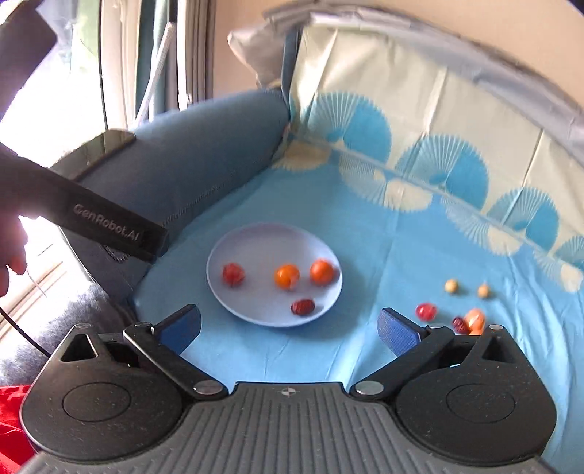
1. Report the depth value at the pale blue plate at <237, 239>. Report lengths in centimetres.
Somewhere near 44 cm.
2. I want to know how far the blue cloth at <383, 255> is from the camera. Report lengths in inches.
I'd say 19 in.
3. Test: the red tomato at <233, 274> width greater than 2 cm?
yes
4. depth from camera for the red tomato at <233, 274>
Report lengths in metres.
It's roughly 0.38 m from the lens.
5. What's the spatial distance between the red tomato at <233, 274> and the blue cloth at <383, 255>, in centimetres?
Just about 28 cm.
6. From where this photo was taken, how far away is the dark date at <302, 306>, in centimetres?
Approximately 36 cm.
